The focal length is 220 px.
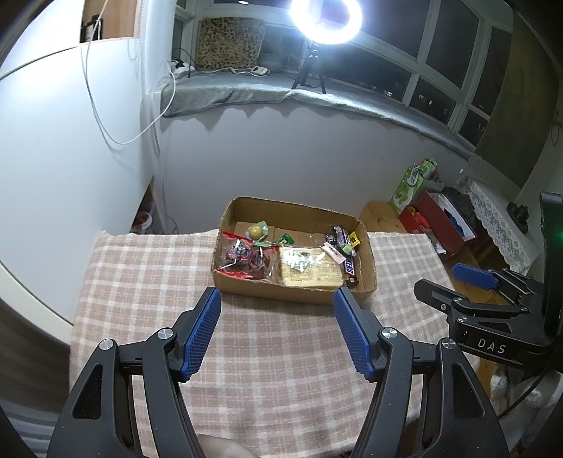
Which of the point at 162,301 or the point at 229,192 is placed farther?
the point at 229,192

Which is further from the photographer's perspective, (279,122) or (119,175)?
(279,122)

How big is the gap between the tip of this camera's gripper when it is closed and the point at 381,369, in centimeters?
8.3

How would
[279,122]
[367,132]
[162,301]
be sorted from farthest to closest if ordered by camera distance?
1. [367,132]
2. [279,122]
3. [162,301]

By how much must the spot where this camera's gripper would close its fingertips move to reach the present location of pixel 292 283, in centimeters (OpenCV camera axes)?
(2.2, 3.9, 19.3)

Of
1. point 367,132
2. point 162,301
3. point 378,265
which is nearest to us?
point 162,301

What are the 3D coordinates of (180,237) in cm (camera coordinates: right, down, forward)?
(-18.3, 0.5, 38.0)

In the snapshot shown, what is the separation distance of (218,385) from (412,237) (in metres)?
0.54

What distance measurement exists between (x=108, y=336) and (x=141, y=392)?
104 mm

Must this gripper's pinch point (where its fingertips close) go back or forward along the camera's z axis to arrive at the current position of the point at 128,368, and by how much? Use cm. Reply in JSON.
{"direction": "back", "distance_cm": 7.3}

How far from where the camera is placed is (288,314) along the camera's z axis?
1.064 ft

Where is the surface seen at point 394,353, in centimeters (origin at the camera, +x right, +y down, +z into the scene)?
(4.0, 4.0, 5.8)

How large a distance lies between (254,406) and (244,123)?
72.3cm

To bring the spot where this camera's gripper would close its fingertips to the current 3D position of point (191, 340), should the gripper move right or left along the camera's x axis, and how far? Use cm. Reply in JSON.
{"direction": "left", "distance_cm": 3.4}

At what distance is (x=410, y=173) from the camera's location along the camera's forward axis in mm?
846

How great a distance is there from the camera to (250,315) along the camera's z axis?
0.31 meters

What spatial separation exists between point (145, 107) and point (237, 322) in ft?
2.19

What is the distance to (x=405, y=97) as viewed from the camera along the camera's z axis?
1223mm

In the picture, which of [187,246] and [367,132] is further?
[367,132]

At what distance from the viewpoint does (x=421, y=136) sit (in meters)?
0.72

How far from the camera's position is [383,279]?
39.4cm

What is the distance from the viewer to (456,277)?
0.561 ft

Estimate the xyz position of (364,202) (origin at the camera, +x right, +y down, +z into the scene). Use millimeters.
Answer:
(423, -156, 991)

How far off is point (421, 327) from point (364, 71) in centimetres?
154.4

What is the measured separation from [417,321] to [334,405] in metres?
0.23

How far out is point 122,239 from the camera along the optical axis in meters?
0.35

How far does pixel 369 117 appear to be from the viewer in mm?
656
